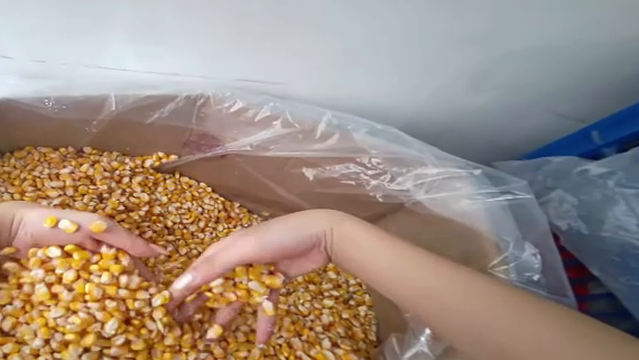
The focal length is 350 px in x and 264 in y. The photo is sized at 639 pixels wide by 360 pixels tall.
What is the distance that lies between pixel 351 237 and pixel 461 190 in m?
0.14

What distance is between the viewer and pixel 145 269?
0.22 metres

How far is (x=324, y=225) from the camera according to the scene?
0.787 feet

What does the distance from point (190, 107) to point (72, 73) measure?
0.377 ft

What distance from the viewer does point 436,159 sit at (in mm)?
349

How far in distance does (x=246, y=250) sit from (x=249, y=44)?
0.924 feet

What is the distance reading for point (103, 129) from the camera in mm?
284

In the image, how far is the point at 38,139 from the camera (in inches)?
10.27

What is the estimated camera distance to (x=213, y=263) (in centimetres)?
20.0

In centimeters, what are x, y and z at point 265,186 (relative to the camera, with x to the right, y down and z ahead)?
(-5.6, 0.9, 40.5)

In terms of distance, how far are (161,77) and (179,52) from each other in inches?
1.52

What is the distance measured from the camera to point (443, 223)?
347 mm

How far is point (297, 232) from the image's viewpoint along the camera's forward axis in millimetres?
228

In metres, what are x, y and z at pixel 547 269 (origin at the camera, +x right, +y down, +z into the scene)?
(0.128, 0.076, 0.294)

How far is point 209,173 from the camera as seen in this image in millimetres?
405

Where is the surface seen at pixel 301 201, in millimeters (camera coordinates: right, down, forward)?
(-19, 31, 417)
